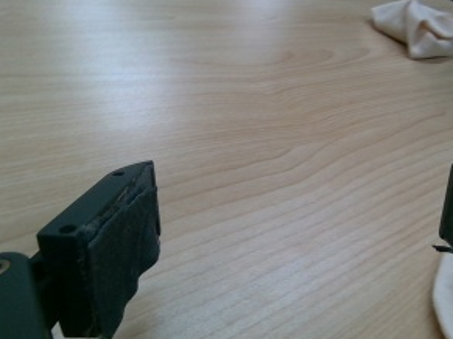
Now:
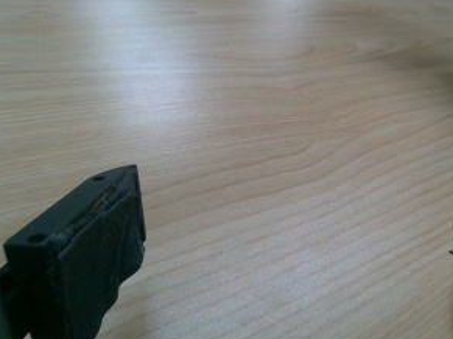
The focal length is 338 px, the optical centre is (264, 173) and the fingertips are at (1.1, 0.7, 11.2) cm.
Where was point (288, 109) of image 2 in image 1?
[268, 114]
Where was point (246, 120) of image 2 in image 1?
[228, 125]
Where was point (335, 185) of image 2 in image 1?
[315, 188]
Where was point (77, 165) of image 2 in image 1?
[59, 171]
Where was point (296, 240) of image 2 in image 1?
[279, 241]
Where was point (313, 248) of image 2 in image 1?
[295, 248]
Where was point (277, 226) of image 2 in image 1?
[260, 228]
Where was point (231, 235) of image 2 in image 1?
[216, 237]
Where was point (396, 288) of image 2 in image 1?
[373, 284]
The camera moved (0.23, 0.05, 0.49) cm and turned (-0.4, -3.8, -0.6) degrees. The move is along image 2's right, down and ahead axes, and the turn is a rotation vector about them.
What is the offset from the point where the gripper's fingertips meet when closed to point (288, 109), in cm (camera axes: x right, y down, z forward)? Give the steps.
Same point in image 1: (268, 114)
Lens distortion: small
With the camera's turn undone = (268, 114) rotated by (0.4, 3.8, 0.6) degrees = (291, 112)
Disparity in x = 291 − 288 = 3 px, too small to triangulate
Depth by eye ≈ 19.7 cm
Right of the camera = (x − centre x) × depth / focal length = (288 − 264) × 19.7 / 338 = 1.4 cm
Down from the camera = (y − centre y) × depth / focal length = (109 − 173) × 19.7 / 338 = -3.7 cm
From the fingertips = (right, down, depth) − fingertips = (1.4, -3.7, 19.7) − (1.1, 0.7, 11.2) = (0.3, -4.4, 8.5) cm
Between the fingers? no
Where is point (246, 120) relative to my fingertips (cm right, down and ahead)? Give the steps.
Same point in image 1: (228, 125)
Lens distortion: small
With the camera's turn undone = (228, 125) rotated by (0.4, 3.8, 0.6) degrees = (251, 123)
Disparity in x = 251 − 246 = 5 px, too small to triangulate
Depth by eye ≈ 18.1 cm
Right of the camera = (x − centre x) × depth / focal length = (246 − 264) × 18.1 / 338 = -1.0 cm
Down from the camera = (y − centre y) × depth / focal length = (120 − 173) × 18.1 / 338 = -2.8 cm
From the fingertips = (right, down, depth) − fingertips = (-1.0, -2.8, 18.1) − (1.1, 0.7, 11.2) = (-2.1, -3.5, 6.9) cm
Between the fingers? no
